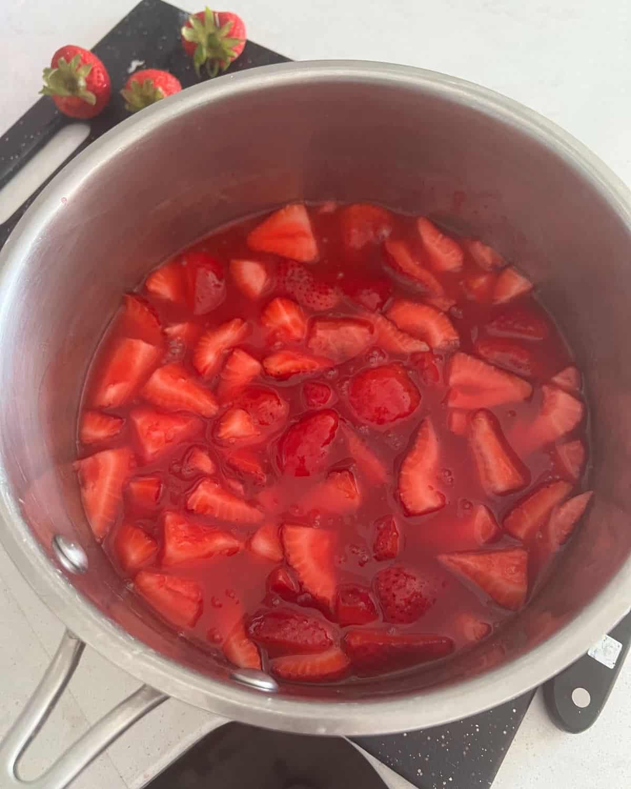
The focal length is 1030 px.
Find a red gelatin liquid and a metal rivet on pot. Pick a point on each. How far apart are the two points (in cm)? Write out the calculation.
Red gelatin liquid: at (333, 440), depth ≈ 36.8 cm
Metal rivet on pot: at (255, 679), depth ≈ 31.6 cm
Difference across the image ≈ 7.5 cm
Depth difference = 36.8 − 31.6 = 5.2 cm
Distance = √(difference across the image² + depth difference²) = √(7.5² + 5.2²) = 9.1 cm
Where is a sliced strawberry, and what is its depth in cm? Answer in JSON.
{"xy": [393, 649], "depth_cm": 34.1}
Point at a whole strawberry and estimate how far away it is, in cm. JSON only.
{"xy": [77, 82], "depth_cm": 39.2}
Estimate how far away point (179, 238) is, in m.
0.400
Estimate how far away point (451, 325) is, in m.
0.389
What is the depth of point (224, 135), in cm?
36.0
